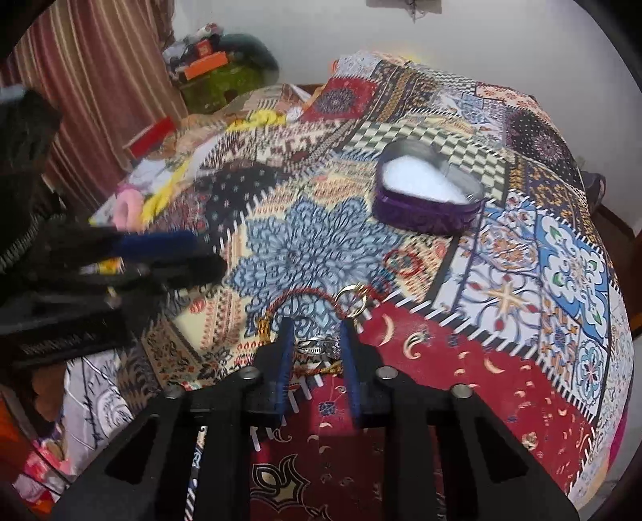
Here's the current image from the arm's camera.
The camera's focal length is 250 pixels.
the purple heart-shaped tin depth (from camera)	0.18m
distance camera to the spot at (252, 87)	1.36m
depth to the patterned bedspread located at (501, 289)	0.13m
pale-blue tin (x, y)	no pale-blue tin visible
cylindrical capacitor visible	no
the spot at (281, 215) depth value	0.21m
